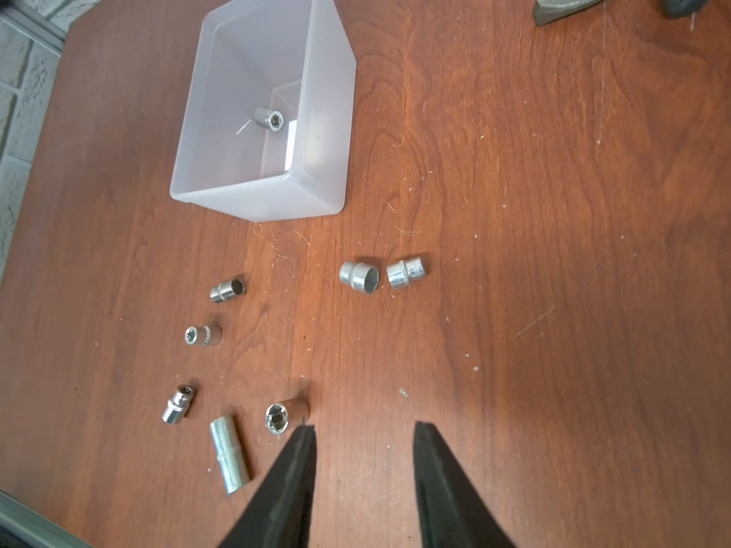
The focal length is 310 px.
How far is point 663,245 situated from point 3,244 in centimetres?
91.8

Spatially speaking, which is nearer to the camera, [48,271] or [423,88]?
[423,88]

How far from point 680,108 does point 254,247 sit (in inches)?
11.59

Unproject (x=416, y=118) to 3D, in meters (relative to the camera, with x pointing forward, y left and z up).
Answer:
(0.226, -0.038, 0.108)

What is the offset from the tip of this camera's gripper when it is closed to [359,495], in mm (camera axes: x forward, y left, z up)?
(97, 5, -79)

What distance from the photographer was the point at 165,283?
32.0cm

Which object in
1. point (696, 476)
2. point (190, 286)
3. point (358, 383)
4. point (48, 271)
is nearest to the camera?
point (696, 476)

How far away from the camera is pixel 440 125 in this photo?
0.713ft

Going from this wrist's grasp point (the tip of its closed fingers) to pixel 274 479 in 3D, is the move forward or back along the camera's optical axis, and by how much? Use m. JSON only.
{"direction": "back", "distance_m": 0.024}

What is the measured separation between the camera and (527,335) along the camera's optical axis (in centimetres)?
17.2

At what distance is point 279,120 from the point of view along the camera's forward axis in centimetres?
27.6

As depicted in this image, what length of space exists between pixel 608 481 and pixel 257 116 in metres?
0.33

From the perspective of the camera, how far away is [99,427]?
1.050 ft

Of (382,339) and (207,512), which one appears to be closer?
(382,339)

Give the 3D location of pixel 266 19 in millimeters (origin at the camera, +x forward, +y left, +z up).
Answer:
(237, 77, 185)

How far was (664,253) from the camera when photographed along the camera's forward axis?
0.15 metres

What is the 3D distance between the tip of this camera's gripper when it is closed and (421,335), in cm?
10.7

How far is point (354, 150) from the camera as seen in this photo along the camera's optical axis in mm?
245

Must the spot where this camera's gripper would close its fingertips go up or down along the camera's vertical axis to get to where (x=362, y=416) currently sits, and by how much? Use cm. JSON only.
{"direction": "down", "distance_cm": 3.8}

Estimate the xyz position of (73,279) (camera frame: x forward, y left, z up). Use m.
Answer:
(0.406, 0.383, -0.007)

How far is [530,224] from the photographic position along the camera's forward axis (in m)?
0.18

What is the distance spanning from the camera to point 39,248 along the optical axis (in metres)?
0.47

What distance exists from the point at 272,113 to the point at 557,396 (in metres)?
0.28

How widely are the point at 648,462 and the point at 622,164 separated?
0.14m

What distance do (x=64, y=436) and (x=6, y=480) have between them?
0.13 m

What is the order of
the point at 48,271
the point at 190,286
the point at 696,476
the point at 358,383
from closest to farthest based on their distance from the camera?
the point at 696,476 < the point at 358,383 < the point at 190,286 < the point at 48,271
